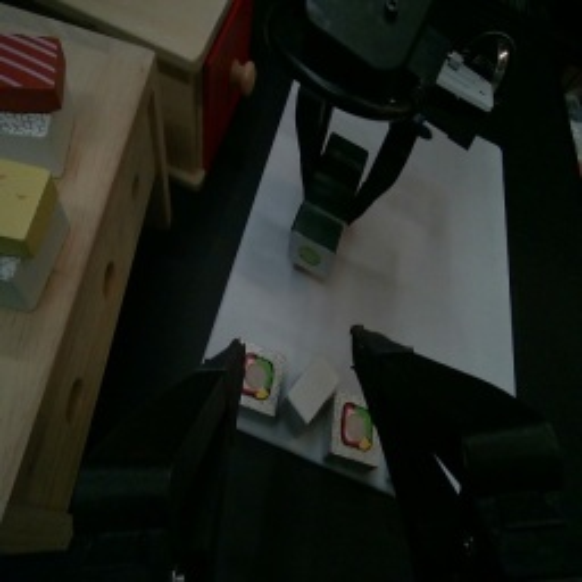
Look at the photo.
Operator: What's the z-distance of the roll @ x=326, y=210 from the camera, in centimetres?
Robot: Approx. 27.8 cm.
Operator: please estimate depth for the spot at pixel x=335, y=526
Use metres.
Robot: Approx. 0.249 m.
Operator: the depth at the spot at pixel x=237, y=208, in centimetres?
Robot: Approx. 32.5 cm.
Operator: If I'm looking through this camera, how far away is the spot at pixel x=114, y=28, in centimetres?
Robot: Approx. 23.7 cm.
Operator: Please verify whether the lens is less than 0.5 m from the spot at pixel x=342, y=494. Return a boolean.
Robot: True
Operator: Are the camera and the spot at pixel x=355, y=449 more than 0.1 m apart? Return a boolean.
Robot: True
